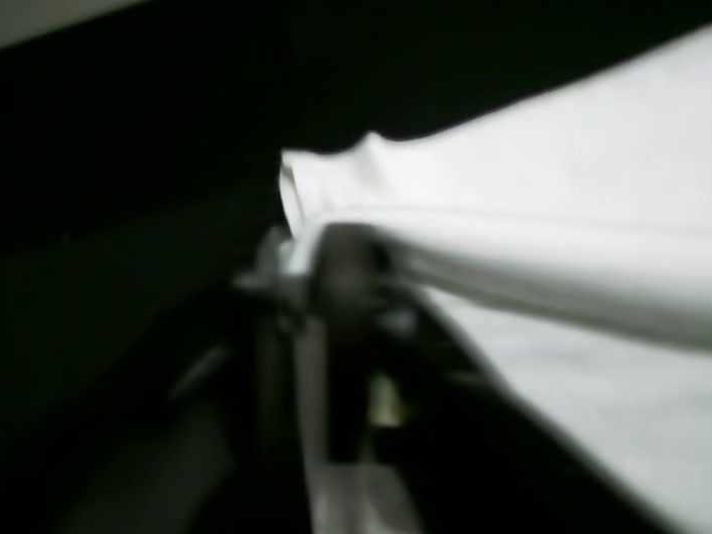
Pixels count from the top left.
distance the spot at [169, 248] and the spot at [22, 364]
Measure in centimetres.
8.8 cm

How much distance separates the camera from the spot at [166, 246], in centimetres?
26.0 cm

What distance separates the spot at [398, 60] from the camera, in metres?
0.286 m

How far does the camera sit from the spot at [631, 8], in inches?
10.7 in

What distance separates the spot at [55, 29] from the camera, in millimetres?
356 mm

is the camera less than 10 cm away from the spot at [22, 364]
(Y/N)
N

